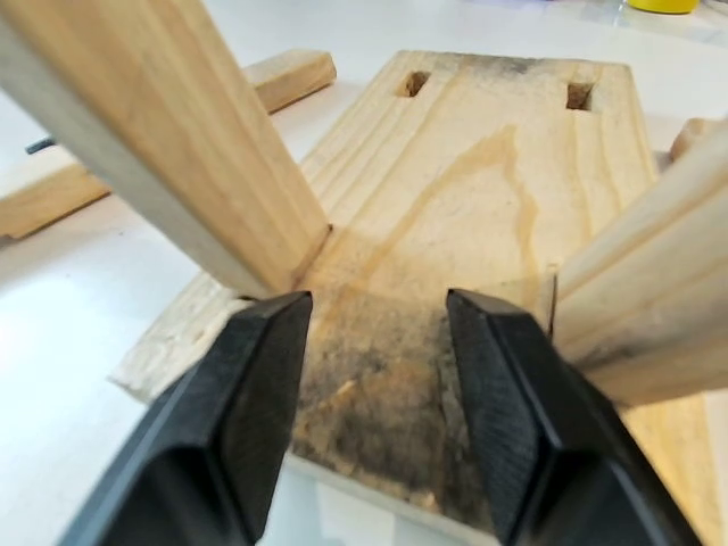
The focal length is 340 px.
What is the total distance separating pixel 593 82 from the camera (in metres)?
0.167

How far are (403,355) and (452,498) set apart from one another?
35 mm

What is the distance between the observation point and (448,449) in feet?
0.267

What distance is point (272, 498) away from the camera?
0.071 m

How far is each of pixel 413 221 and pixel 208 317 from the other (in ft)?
0.255

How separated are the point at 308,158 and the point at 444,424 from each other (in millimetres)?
128

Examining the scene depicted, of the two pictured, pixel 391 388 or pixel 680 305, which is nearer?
pixel 680 305

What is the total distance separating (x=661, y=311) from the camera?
6.2cm

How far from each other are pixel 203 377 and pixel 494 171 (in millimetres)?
125

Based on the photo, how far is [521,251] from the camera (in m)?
0.112

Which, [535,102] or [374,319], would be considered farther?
[535,102]

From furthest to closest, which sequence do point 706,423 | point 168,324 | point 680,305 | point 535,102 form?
point 535,102 → point 168,324 → point 706,423 → point 680,305

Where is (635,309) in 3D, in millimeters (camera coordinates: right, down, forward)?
(52, 4, 67)

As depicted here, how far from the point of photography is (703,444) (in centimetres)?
8.1

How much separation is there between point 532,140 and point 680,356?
11.2 centimetres

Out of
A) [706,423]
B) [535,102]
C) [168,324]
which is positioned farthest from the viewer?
[535,102]

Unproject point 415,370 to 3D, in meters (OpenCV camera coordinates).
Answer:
(0.013, 0.022, 0.093)

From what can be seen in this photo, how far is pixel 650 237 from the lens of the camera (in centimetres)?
6.5

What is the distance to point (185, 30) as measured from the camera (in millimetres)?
76

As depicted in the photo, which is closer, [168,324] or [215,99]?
[215,99]

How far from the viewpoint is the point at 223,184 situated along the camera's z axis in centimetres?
8.8

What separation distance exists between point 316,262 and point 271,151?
0.122 feet

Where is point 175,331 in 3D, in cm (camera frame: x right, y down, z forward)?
(-6.2, 1.3, 11.1)
